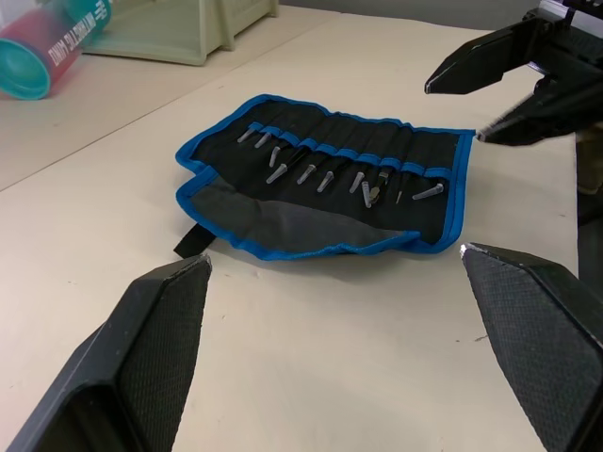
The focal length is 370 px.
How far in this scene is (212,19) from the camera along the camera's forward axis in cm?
46.1

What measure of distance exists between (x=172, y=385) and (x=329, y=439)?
105 mm

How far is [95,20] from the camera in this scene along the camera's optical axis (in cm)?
47.6

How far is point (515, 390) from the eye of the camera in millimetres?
77

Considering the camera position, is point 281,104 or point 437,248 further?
point 281,104

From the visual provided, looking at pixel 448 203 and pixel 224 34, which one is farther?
pixel 224 34

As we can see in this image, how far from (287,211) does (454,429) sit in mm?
154

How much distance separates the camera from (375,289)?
21.4 cm

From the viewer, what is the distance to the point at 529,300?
72 millimetres

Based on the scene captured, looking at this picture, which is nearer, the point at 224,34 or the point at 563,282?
the point at 563,282

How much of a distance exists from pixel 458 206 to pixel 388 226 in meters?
0.052

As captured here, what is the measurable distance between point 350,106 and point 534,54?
18.8cm

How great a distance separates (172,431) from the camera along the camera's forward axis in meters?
0.073

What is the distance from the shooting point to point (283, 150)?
309mm

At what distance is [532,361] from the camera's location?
0.071 meters

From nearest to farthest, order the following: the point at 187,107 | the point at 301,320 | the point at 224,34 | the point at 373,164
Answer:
1. the point at 301,320
2. the point at 373,164
3. the point at 187,107
4. the point at 224,34

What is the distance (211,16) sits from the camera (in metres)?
0.457

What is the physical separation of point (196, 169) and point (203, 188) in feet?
0.073

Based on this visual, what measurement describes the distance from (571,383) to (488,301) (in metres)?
0.028

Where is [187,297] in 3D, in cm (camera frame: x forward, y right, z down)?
(8.4, -2.6, 1.6)

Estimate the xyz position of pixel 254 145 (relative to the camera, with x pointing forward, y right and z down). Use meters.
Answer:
(0.311, -0.039, -0.066)

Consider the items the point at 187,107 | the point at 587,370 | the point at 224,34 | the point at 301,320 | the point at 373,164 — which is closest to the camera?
the point at 587,370

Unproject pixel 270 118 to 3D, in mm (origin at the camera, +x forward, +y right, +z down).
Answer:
(349, -28, -100)
